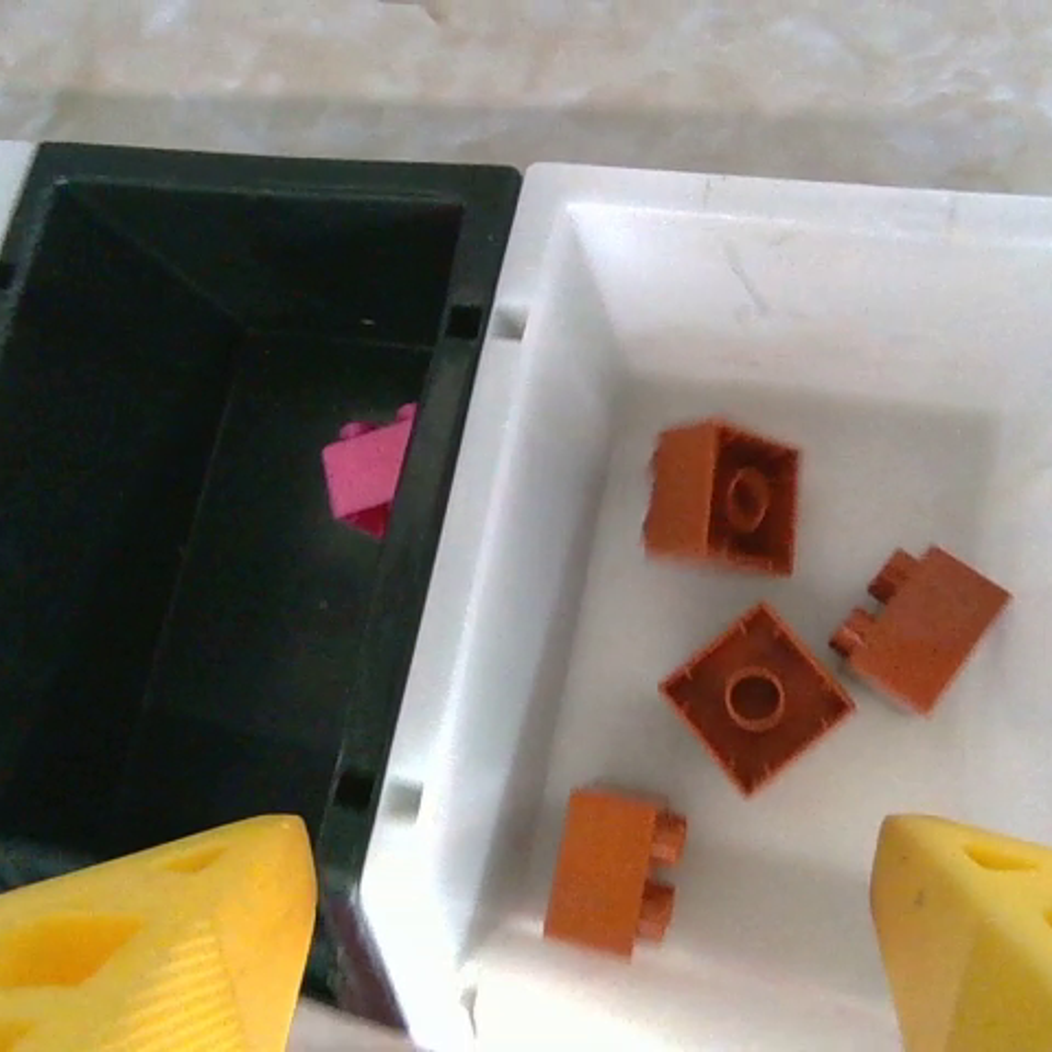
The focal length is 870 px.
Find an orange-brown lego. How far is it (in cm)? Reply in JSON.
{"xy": [755, 695], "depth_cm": 19.6}
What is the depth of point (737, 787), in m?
0.190
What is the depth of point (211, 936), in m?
0.070
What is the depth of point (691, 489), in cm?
20.1
